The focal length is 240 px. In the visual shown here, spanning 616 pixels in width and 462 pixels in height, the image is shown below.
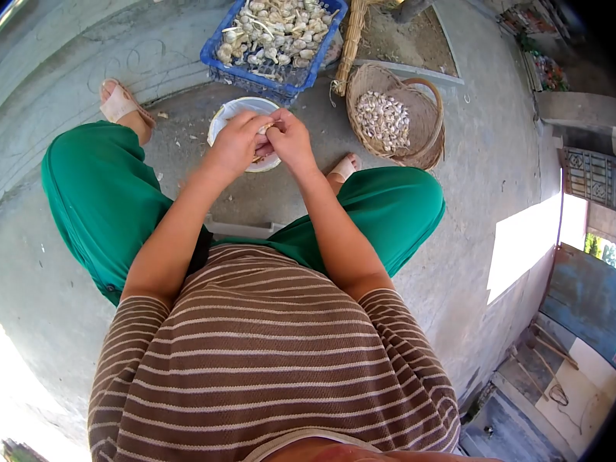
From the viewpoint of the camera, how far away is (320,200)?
1.236 ft

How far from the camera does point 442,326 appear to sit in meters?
1.443

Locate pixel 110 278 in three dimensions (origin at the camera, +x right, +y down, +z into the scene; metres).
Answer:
(-0.305, 0.072, 0.269)

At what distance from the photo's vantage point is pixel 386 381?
19.3 centimetres

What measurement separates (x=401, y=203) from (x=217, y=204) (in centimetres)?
58.9

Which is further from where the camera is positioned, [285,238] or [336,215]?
[285,238]

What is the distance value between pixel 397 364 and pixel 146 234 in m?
0.382

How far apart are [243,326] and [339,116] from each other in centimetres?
81.4

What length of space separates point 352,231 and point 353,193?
0.126m

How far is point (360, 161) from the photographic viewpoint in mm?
859

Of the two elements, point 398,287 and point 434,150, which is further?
point 398,287

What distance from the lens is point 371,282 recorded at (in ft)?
1.258

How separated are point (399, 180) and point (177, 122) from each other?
27.59 inches

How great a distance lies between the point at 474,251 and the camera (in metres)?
1.277

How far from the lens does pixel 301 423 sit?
155 mm

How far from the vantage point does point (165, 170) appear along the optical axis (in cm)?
67.8

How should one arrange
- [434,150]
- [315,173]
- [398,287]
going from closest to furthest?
[315,173]
[434,150]
[398,287]

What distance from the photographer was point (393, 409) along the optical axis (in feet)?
0.548

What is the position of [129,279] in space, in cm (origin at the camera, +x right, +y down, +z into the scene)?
(-25.5, 6.8, 26.7)

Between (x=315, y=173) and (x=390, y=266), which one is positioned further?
(x=390, y=266)

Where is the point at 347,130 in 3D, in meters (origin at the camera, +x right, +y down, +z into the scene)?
(0.155, -0.379, 0.830)

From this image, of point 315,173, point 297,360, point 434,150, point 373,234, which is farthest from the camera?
point 434,150

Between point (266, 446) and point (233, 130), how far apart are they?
37.2 centimetres
